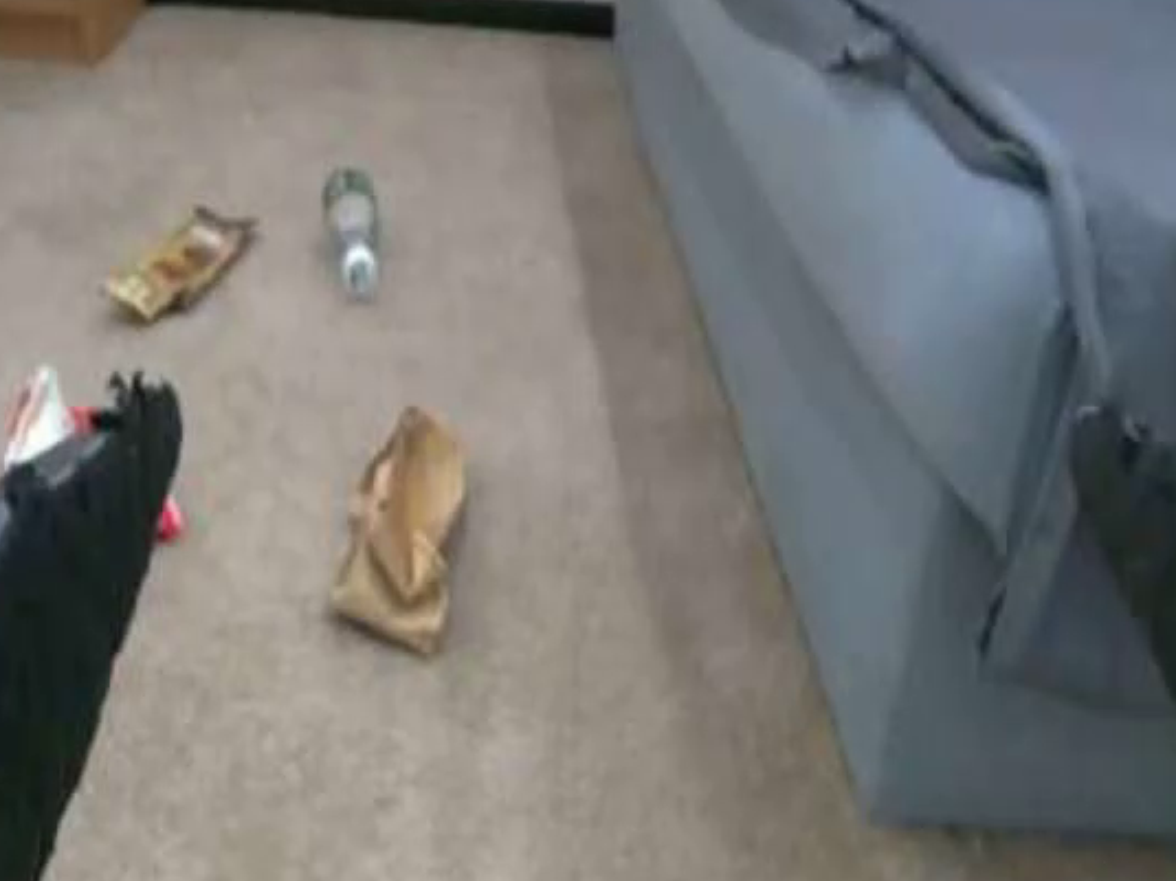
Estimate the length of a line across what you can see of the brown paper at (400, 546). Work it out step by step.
True size ≈ 16.1 cm
Edge pixels: (380, 640), (429, 414)
Size in the image = √((429 − 380)² + (640 − 414)²) = 231 px
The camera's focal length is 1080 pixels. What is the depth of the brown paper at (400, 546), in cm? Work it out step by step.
Depth = focal length × true size ÷ size in the image = 1080 × 16.1 ÷ 231 = 75.3 cm
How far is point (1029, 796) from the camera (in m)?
0.64
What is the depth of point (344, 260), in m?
1.11
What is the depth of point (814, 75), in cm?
70.0
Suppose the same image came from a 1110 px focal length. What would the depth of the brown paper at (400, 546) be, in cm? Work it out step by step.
Depth = focal length × true size ÷ size in the image = 1110 × 16.1 ÷ 231 = 77.4 cm
